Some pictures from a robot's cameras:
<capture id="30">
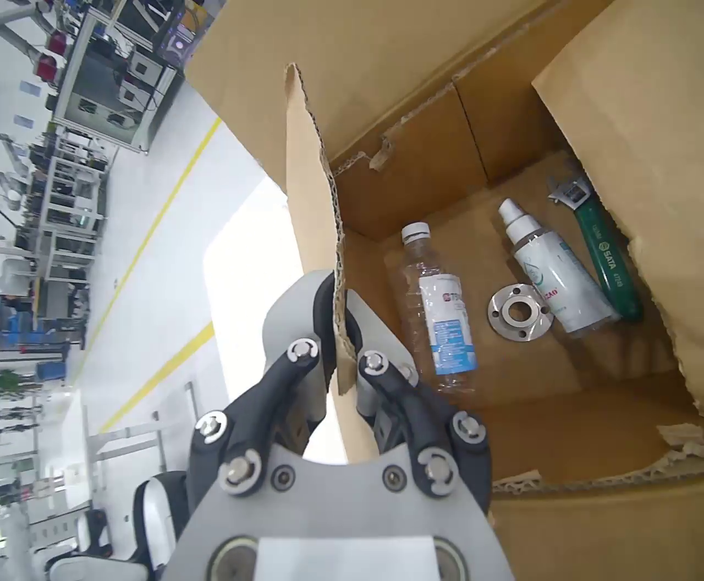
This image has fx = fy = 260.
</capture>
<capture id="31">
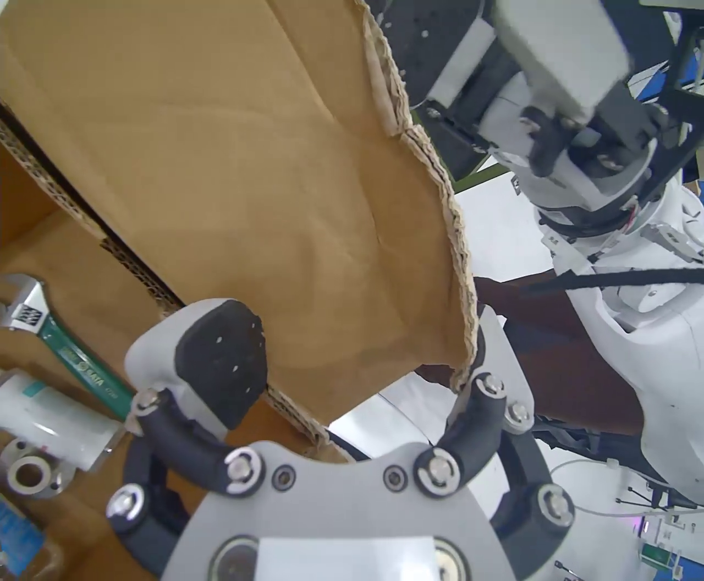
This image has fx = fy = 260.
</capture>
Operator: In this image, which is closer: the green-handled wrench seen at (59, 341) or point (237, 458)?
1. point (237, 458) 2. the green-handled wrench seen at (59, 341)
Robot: 1. point (237, 458)
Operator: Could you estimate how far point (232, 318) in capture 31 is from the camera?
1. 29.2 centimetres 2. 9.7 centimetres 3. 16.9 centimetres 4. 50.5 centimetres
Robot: 2. 9.7 centimetres
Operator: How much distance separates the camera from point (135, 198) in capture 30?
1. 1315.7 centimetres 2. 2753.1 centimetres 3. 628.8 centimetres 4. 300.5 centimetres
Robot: 4. 300.5 centimetres
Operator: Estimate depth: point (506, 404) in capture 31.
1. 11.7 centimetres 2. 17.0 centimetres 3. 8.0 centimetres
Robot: 3. 8.0 centimetres
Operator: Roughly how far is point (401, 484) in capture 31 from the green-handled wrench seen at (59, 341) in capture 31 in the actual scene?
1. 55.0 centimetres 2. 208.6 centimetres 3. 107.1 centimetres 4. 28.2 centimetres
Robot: 4. 28.2 centimetres
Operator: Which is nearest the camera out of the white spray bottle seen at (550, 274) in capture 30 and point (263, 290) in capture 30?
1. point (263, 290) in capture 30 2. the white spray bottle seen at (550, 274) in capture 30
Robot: 2. the white spray bottle seen at (550, 274) in capture 30
